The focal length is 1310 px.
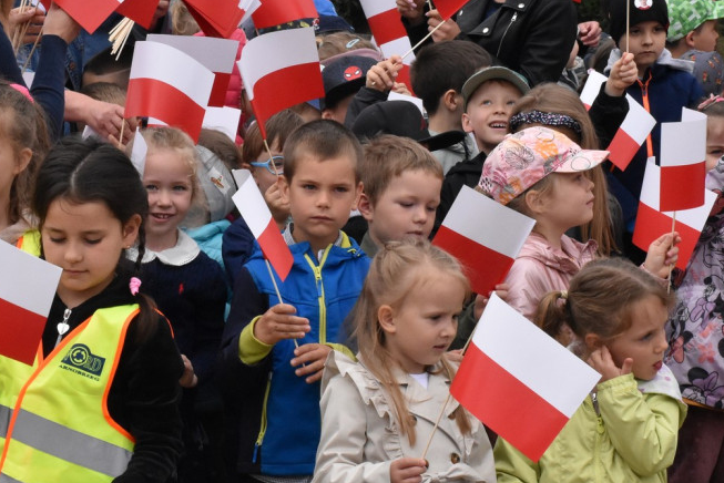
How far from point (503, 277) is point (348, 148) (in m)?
0.55

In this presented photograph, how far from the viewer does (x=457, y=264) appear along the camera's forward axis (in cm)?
329

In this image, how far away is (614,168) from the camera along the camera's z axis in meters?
5.15

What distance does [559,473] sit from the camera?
3378 mm

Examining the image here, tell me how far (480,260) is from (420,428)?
547mm

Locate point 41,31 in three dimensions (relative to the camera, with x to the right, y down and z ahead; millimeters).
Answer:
(-1045, -685, 4187)

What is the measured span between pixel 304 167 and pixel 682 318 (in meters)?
1.69

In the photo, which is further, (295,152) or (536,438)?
(295,152)

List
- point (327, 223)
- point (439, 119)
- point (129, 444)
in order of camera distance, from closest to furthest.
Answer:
point (129, 444)
point (327, 223)
point (439, 119)

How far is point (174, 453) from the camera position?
2.93 meters

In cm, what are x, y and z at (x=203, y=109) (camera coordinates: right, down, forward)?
(-48, -40, 392)

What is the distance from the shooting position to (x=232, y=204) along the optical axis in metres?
4.34

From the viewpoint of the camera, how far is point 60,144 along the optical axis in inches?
122

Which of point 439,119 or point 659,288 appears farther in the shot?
point 439,119

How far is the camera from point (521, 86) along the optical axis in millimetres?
4456

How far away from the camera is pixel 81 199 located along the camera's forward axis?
296cm

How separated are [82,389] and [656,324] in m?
1.49

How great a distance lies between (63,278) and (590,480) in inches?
56.0

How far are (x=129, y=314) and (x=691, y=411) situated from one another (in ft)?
7.92

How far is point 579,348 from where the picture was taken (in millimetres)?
3464

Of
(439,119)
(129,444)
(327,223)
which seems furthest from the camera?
(439,119)

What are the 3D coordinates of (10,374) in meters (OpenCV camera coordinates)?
(-0.79, 0.30, 2.91)
